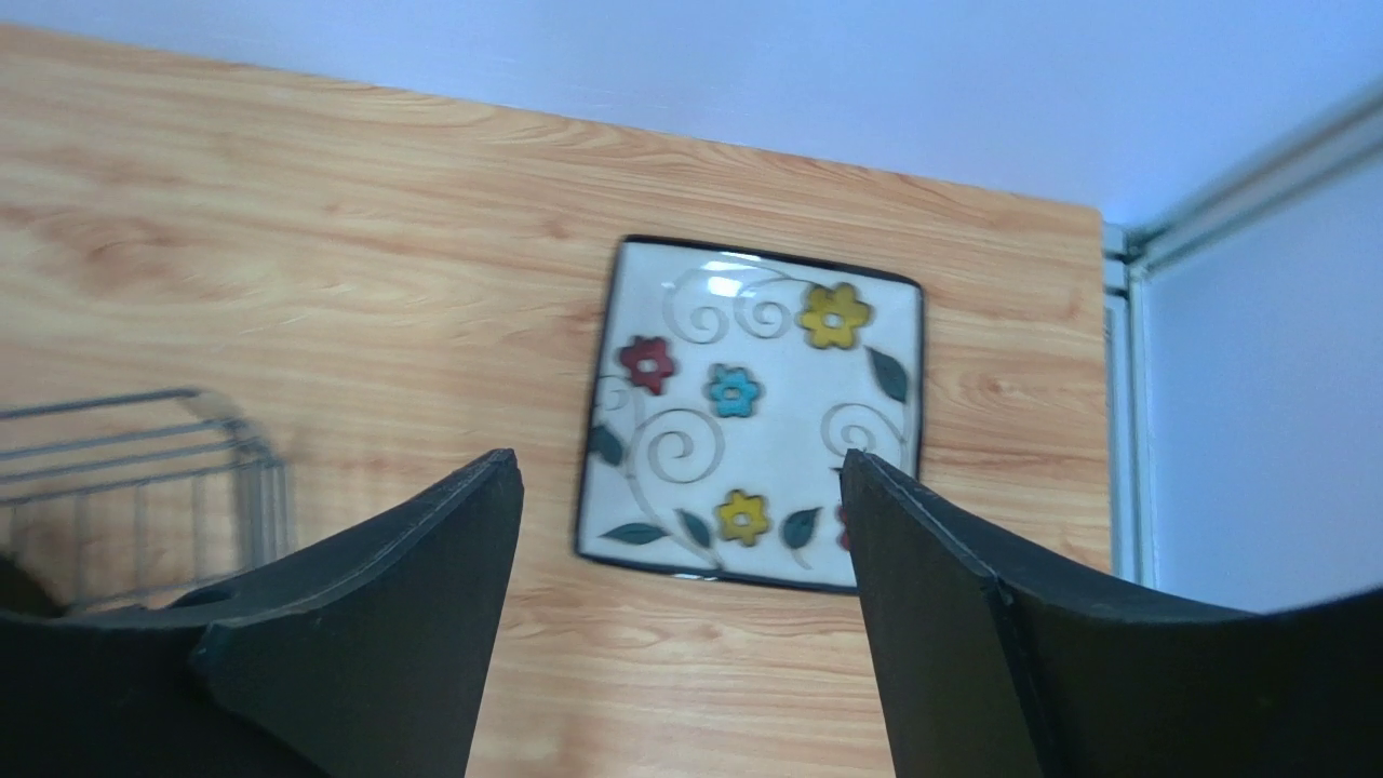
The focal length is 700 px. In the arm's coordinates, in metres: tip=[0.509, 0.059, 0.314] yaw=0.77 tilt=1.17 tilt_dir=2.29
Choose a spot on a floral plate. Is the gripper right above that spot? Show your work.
Floral plate: pixel (755, 414)
Where the gripper would land: (631, 547)
Gap right in the picture ≈ 0.079 m
Gap up in the picture ≈ 0.084 m
Picture right, in the arm's axes = (cos(yaw), sin(yaw)) = (cos(0.77), sin(0.77)) = (0.718, 0.696)
Picture up, in the arm's axes = (-sin(yaw), cos(yaw)) = (-0.696, 0.718)
Move = gap right × picture right + gap up × picture up = 0.079 × (0.718, 0.696) + 0.084 × (-0.696, 0.718) = (-0.002, 0.115) m
New position = tip + move = (0.509, 0.059) + (-0.002, 0.115) = (0.507, 0.174) m
Distance to move = √((-0.002)² + 0.115²) = 0.115 m
Lined up (within 0.02 m)? 0.115 ≥ 0.02, so no
